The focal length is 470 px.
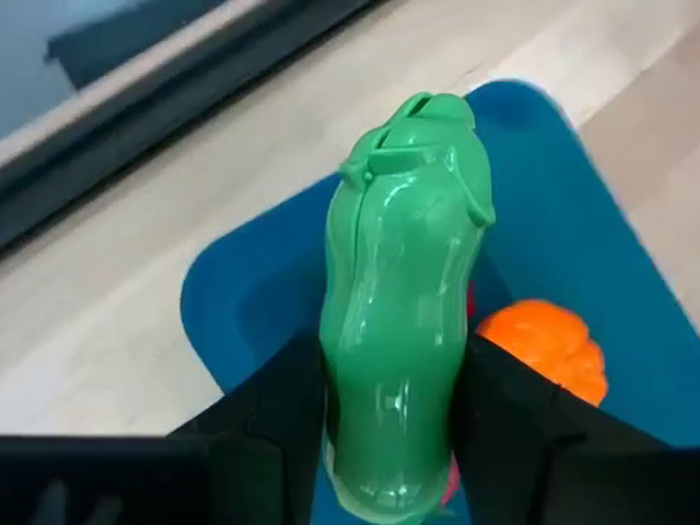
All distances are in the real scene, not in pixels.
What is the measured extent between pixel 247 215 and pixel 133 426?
0.287 ft

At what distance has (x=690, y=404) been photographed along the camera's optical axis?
0.16 meters

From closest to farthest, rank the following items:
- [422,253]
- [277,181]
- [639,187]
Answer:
[422,253] → [277,181] → [639,187]

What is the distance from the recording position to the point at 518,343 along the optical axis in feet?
0.53

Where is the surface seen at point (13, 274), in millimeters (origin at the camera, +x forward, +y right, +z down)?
(158, -117, 4)

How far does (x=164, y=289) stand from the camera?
0.565 ft

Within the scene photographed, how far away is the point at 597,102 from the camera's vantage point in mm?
234

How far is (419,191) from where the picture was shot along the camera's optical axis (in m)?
0.08

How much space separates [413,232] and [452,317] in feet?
0.06

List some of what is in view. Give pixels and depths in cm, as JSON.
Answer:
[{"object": "green cucumber", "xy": [406, 292], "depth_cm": 8.0}]

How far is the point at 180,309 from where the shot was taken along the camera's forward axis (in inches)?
6.75

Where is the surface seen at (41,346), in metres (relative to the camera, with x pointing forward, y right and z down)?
(0.157, -0.107, 0.029)

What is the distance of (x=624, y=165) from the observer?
234mm

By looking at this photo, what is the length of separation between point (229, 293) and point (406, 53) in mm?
130

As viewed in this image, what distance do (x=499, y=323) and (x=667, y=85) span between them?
17.6 cm

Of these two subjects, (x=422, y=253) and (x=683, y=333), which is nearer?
(x=422, y=253)

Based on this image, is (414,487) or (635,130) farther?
(635,130)

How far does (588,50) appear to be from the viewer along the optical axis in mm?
237
